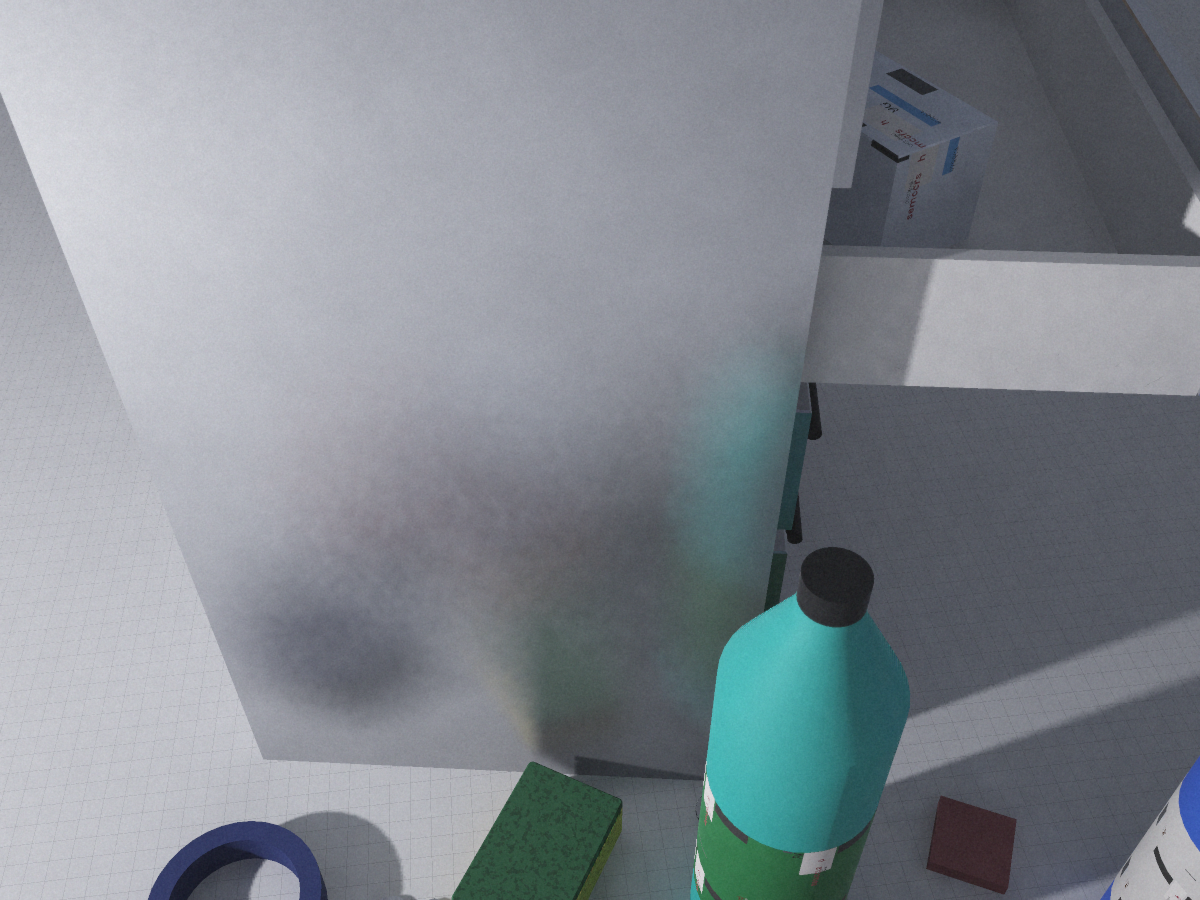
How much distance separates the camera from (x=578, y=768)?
0.750m

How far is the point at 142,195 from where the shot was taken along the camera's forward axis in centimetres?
45.9

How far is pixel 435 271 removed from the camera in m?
0.477

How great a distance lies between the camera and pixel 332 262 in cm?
47.7

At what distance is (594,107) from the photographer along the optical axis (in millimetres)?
422

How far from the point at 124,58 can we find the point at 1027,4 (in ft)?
1.971

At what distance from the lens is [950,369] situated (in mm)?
530

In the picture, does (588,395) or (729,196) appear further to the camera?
(588,395)

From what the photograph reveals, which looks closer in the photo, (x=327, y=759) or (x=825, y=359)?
(x=825, y=359)

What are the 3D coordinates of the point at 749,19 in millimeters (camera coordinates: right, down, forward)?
(51, -147, 395)

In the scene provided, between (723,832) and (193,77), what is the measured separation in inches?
16.53

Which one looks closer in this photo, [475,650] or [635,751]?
[475,650]

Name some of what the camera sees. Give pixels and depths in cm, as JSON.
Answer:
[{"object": "bottle", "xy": [799, 741], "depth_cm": 49.8}]

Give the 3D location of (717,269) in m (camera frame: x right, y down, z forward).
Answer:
(0.048, -0.073, 0.469)

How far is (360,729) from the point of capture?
2.399ft

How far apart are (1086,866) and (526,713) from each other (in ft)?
1.171

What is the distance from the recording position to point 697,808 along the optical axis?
73.7cm

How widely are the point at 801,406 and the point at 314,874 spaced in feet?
1.316
